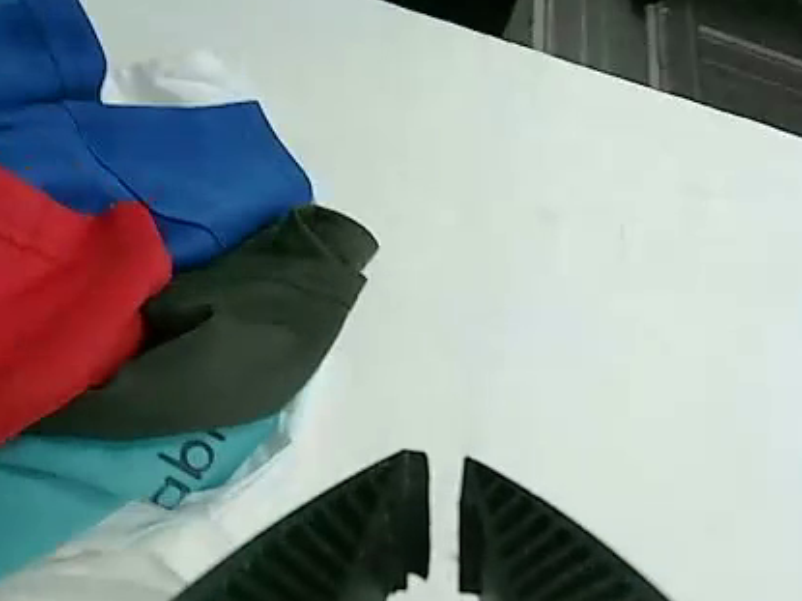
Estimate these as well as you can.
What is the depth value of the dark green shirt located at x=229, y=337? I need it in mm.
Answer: 280 mm
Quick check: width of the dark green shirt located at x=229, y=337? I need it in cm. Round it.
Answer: 6 cm
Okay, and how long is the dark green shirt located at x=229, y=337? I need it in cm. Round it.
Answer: 11 cm
